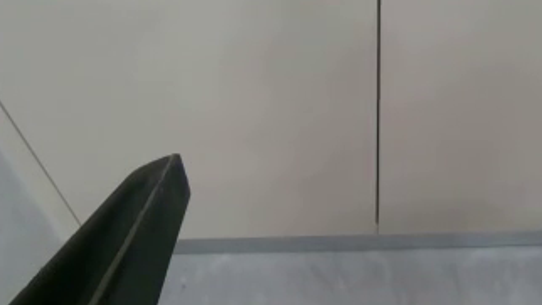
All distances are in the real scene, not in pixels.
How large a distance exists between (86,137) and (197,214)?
162mm

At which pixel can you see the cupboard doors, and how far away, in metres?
[488,53], 0.506 metres

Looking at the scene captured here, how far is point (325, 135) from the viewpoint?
0.59m

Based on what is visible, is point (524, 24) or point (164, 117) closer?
point (524, 24)

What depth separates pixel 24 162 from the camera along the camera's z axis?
642 mm

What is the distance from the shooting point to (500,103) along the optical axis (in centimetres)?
54.7

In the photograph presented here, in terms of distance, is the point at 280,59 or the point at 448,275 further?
the point at 448,275

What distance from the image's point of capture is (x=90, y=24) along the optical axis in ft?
1.69

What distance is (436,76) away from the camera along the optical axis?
1.736 feet

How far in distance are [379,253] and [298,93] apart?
0.35 metres

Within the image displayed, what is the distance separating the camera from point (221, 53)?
52.8 cm

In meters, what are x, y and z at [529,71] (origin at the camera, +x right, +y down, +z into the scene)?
(0.254, -0.080, 0.517)

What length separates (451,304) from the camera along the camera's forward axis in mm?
733

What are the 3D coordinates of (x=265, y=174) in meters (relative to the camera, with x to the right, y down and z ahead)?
(-0.005, 0.026, 0.643)

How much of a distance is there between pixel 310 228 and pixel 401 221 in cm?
11.8

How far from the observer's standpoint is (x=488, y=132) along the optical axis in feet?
1.89

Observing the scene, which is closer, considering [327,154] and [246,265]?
[327,154]

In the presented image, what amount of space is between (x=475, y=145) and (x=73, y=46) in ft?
1.36
